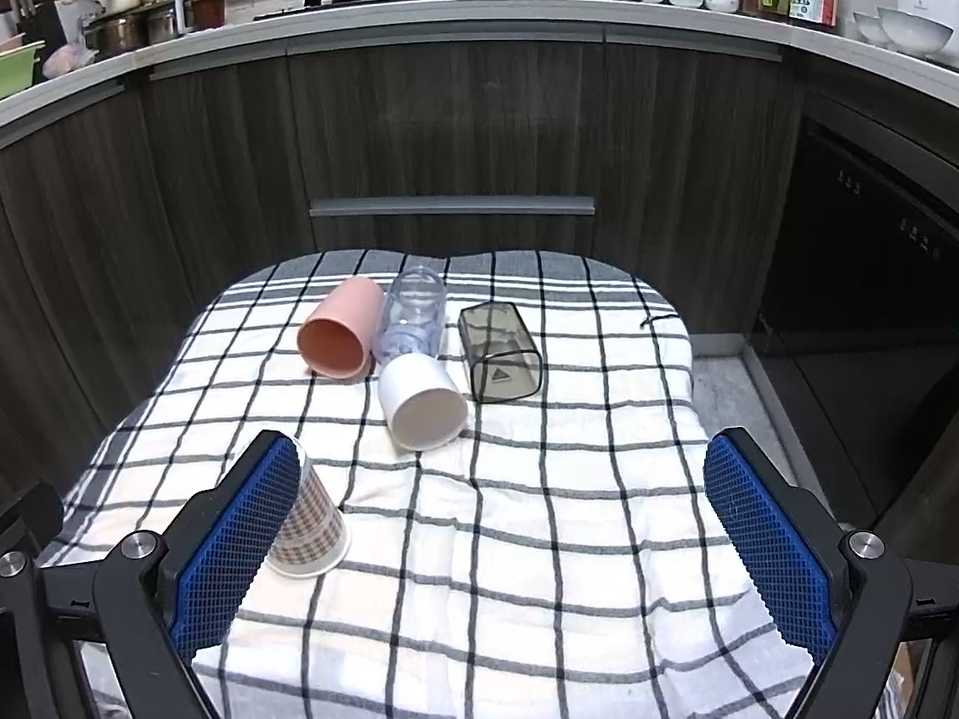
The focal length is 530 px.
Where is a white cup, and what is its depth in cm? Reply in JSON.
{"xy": [422, 402], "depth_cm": 41.1}
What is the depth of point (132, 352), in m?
0.94
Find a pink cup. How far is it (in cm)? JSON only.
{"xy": [341, 337], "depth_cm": 52.3}
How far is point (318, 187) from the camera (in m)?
1.02
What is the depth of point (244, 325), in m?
0.59
